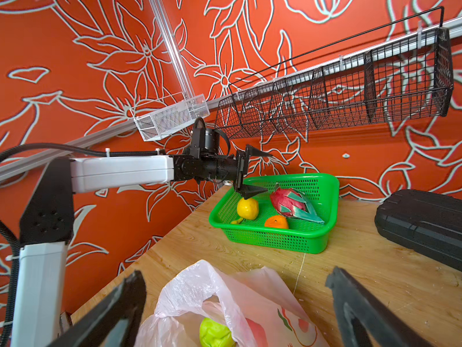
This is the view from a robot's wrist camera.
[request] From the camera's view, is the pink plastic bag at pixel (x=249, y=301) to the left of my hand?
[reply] no
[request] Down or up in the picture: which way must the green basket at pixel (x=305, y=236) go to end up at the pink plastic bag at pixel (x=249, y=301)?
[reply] down
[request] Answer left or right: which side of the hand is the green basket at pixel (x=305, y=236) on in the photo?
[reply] right
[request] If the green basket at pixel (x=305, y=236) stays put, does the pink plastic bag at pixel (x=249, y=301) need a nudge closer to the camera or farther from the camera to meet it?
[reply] farther
